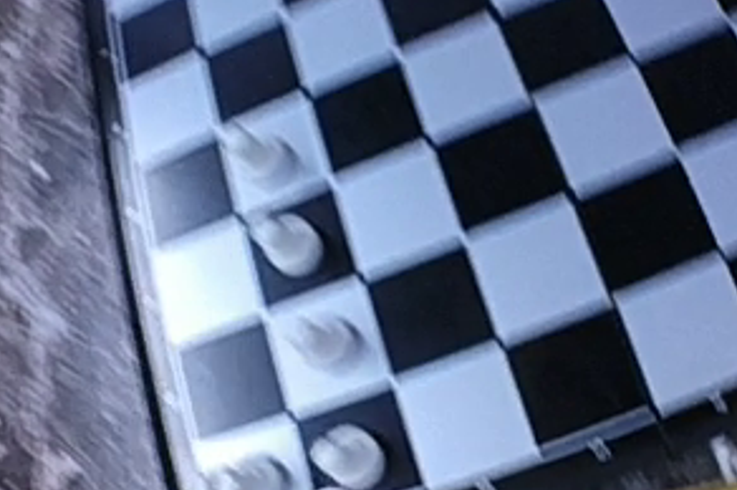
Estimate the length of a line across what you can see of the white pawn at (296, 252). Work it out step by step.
Physical size: about 1.9 cm
Edge pixels: (273, 217), (310, 272)
Apparent size = sqrt((310 - 273)^2 + (272 - 217)^2) = 66 px
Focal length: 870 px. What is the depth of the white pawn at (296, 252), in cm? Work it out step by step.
Depth = focal length * physical size / apparent size = 870 * 1.9 / 66 = 25.0 cm
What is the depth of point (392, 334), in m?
0.238
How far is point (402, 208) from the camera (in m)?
0.250
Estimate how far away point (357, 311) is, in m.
0.243
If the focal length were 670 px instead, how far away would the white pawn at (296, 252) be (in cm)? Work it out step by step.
Depth = focal length * physical size / apparent size = 670 * 1.9 / 66 = 19.3 cm
